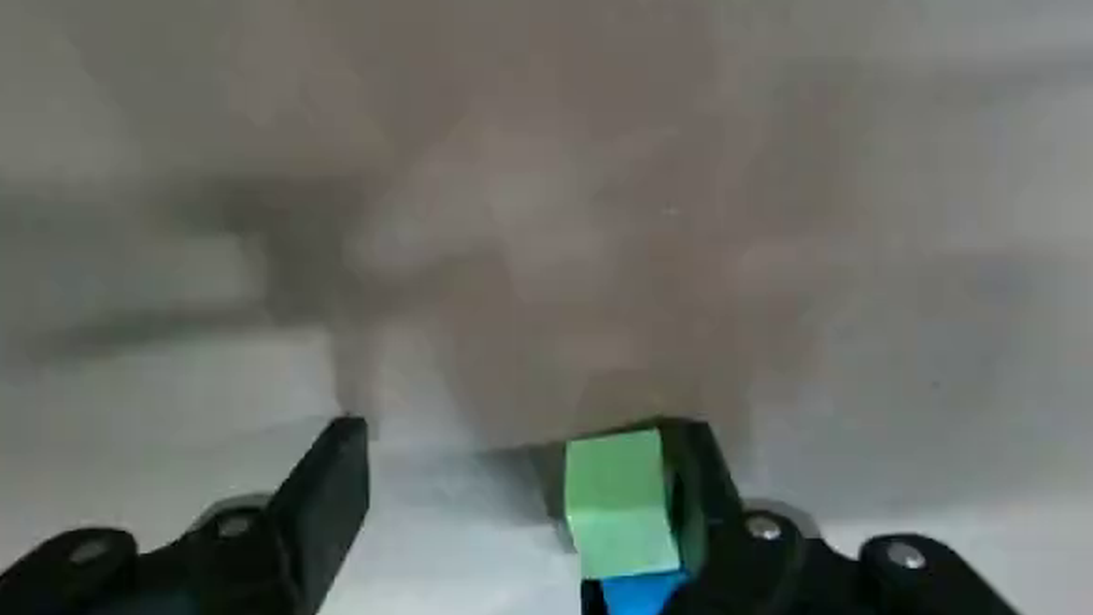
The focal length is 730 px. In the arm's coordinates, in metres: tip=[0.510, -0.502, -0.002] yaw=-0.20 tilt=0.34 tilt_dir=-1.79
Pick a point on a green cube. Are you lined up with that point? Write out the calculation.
Green cube: pixel (619, 503)
Spot straight below the gripper: (523, 447)
Offset right in the picture ≈ 0.020 m
Offset up in the picture ≈ 0.008 m, after correcting for the viewing angle (in raw pixels, the point is below the landing spot)
Picture right, in the arm's axes = (cos(yaw), sin(yaw)) = (cos(-0.20), sin(-0.20)) = (0.980, -0.199)
Picture up, in the arm's axes = (-sin(yaw), cos(yaw)) = (0.199, 0.980)
Move = offset right · picture right + offset up · picture up = 0.020 · (0.980, -0.199) + 0.008 · (0.199, 0.980) = (0.021, 0.004) m
New position = tip + move = (0.510, -0.502) + (0.021, 0.004) = (0.531, -0.498) m
Length of the move = √(0.021² + 0.004²) = 0.021 m
Lined up (within 0.02 m)? 0.021 ≥ 0.02, so no
